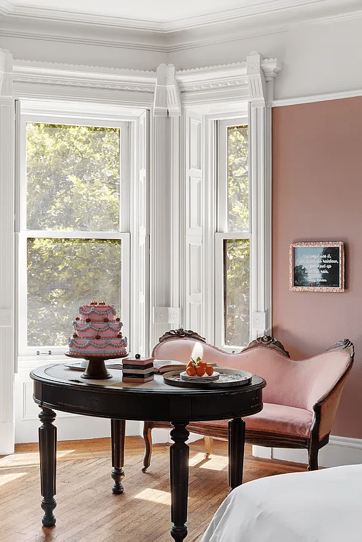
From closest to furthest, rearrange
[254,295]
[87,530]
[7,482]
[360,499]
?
[360,499], [87,530], [7,482], [254,295]

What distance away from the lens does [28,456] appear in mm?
4957

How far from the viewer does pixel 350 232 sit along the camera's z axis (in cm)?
475

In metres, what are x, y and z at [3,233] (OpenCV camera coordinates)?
(-1.46, -0.31, 5.07)

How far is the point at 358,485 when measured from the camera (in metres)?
2.29

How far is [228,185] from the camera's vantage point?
222 inches

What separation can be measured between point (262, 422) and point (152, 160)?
2526 mm

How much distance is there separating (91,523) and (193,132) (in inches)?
134

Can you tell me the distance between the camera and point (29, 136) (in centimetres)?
556

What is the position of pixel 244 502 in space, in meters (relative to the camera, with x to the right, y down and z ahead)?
(0.24, 0.89, 2.36)

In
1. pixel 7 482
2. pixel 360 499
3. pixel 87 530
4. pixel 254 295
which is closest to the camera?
pixel 360 499

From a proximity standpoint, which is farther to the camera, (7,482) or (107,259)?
(107,259)

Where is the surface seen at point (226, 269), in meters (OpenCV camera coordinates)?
(0.41, -0.01, 5.62)

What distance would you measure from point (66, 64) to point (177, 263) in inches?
76.9

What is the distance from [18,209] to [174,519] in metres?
2.97

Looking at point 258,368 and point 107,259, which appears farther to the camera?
point 107,259

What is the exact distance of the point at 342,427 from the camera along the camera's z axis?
188 inches

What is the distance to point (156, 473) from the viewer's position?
4.57 metres

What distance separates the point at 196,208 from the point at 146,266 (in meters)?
0.71

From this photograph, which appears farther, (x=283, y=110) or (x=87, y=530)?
(x=283, y=110)

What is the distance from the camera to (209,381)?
10.9 feet

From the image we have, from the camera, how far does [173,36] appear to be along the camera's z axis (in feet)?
17.7

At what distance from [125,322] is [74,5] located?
2.77 meters
